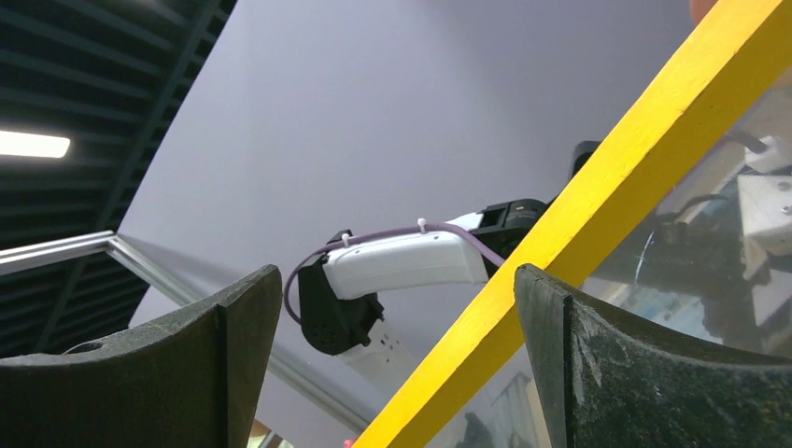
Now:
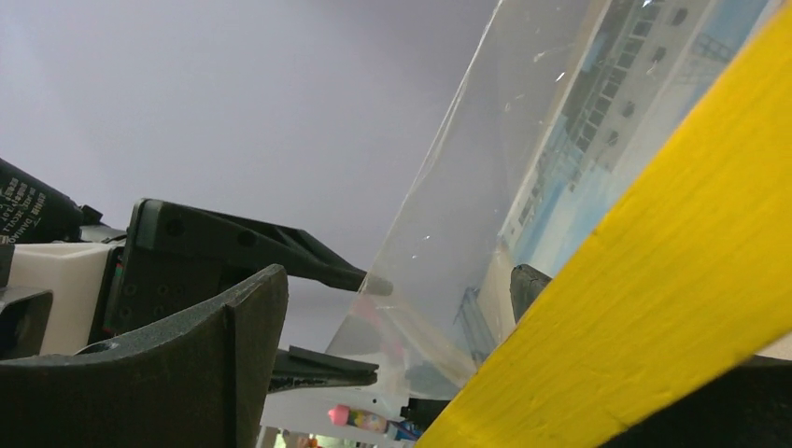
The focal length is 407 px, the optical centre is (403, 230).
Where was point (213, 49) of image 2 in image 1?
[372, 88]
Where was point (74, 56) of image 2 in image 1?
[266, 63]
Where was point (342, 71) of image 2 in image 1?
[469, 137]
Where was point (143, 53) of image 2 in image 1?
[317, 75]
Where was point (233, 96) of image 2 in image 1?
[372, 129]
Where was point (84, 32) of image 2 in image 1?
[281, 48]
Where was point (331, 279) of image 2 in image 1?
moved
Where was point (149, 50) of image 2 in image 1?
[322, 74]
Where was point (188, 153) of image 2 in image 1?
[317, 162]
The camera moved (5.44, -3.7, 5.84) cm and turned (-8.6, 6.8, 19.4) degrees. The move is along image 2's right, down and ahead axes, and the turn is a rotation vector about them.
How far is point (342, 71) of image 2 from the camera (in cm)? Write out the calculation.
Match in image 1: (469, 137)
Lens distortion: small
Corrected for the turn = (469, 137) rotated by (8.6, -6.8, -19.4) degrees = (377, 63)
Shift in x = 377 - 342 = 35 px
Pixels from centre = 377 - 403 = -26 px
Depth = (focal length * move right - pixels from centre * move ahead) / shift = (407 * 5.44 - (-26) * 5.84) / 35 = (2214.08 - (-151.84)) / 35 = 2365.92 / 35 = 67.6 cm
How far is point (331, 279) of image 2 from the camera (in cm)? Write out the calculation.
Match in image 1: it moved, so can't triangulate
Estimated depth ~ 20.8 cm
